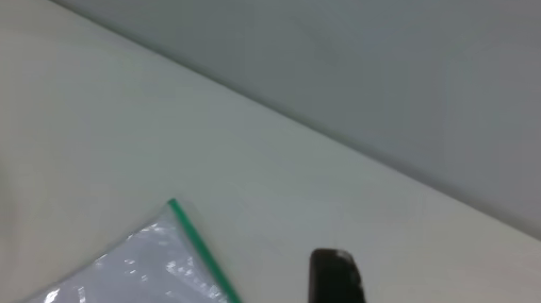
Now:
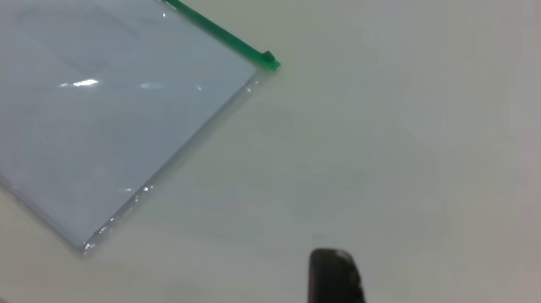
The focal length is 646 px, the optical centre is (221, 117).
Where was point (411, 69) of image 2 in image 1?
out of view
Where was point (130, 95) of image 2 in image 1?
out of view
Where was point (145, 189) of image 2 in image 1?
out of view
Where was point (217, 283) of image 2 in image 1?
out of view
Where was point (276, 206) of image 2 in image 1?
out of view
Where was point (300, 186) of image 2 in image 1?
out of view
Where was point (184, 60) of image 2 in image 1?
out of view
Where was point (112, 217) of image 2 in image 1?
out of view
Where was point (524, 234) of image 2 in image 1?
out of view
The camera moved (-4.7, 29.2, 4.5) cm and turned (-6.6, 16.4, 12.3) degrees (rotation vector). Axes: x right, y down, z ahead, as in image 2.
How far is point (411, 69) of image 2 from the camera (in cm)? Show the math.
Match in image 1: out of view, so can't triangulate
Depth ≈ 57.9 cm
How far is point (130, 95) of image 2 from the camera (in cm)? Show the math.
Match in image 1: out of view, so can't triangulate
Depth ≈ 54.1 cm
